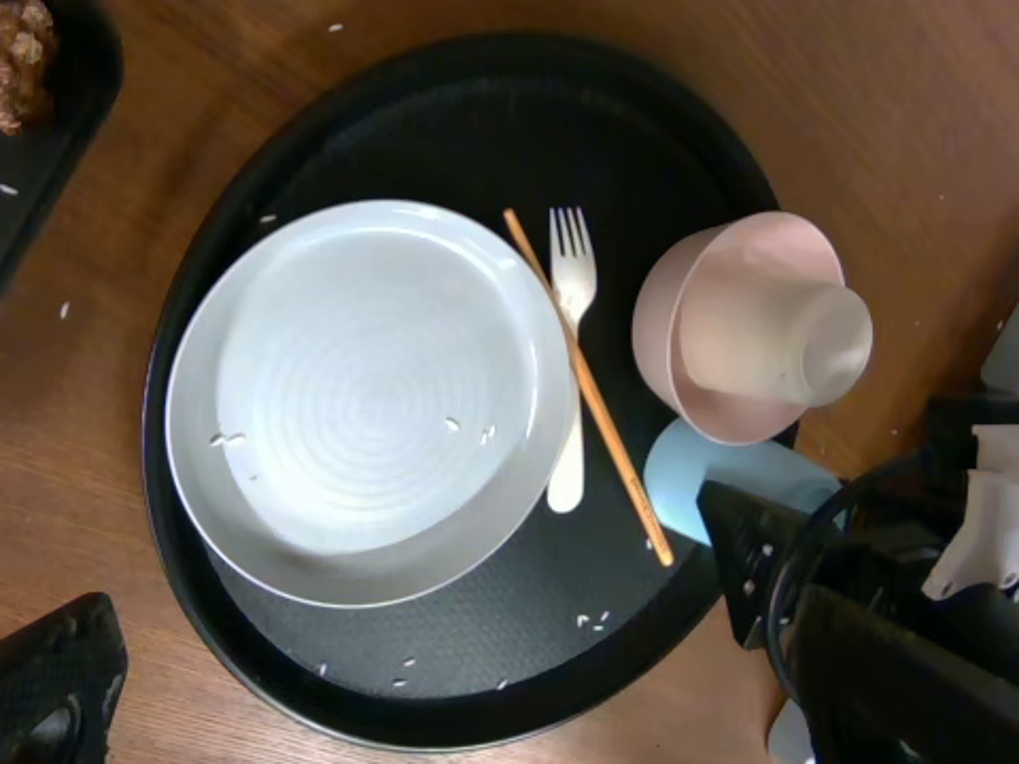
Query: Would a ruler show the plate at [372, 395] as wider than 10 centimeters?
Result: Yes.
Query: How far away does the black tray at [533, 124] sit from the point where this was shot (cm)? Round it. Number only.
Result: 33
